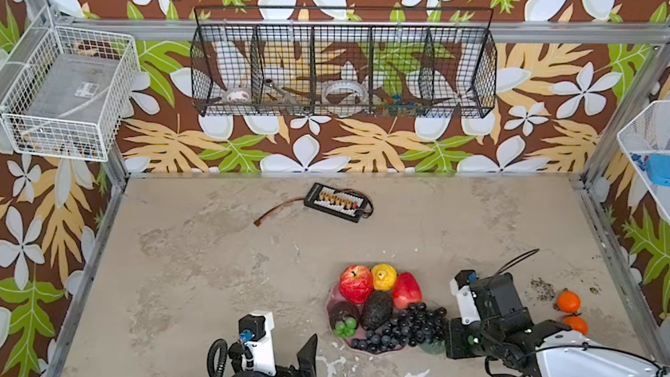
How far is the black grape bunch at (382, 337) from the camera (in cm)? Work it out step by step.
True size ≈ 9.9 cm
Edges: (356, 337), (409, 337)
Size in the image = 409 − 356 = 53 px
Focal length ≈ 490 px
Distance = focal length × true size ÷ size in the image = 490 × 9.9 ÷ 53 = 91.5 cm
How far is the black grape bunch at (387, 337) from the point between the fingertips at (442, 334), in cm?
10.8
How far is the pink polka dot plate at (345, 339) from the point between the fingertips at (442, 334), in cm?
18.3
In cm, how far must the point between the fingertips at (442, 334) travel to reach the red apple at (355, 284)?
18.8
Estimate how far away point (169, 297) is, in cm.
101.1
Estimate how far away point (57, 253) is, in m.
0.99
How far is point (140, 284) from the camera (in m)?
1.03
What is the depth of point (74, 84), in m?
0.88
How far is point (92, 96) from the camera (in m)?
0.86
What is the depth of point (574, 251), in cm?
108.6
